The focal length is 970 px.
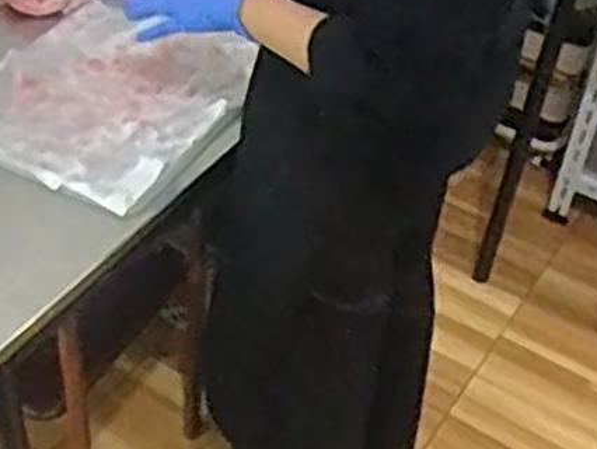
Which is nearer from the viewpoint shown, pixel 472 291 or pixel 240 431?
pixel 240 431

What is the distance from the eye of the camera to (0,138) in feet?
3.20

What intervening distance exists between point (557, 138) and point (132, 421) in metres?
0.99

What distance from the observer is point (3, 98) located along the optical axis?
1.01 metres

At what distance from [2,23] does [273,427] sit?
0.66m

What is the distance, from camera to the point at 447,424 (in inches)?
63.33

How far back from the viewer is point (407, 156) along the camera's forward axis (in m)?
1.18

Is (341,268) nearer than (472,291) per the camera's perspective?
Yes

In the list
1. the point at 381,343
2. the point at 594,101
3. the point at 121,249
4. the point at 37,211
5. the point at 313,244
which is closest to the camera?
the point at 121,249

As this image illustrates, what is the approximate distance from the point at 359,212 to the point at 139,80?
31.7 centimetres

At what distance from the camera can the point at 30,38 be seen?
3.772 feet

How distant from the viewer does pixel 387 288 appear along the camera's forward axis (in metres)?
1.27

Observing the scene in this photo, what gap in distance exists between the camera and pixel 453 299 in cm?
179.8

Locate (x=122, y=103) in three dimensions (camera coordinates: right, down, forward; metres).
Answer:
(-0.194, -0.134, 1.059)

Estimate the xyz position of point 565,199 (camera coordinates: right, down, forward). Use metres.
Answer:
(0.504, -0.048, 1.931)

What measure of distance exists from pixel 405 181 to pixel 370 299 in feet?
0.55

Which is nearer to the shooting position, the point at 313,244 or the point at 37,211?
the point at 37,211

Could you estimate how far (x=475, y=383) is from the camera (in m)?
1.68

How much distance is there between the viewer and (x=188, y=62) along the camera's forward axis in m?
1.10

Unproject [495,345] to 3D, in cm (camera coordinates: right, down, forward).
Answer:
(33.5, 20.8, 173.7)

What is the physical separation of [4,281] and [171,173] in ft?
1.00

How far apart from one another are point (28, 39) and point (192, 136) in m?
0.28

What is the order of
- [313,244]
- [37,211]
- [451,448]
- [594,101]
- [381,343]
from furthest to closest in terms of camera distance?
[594,101] → [451,448] → [381,343] → [313,244] → [37,211]
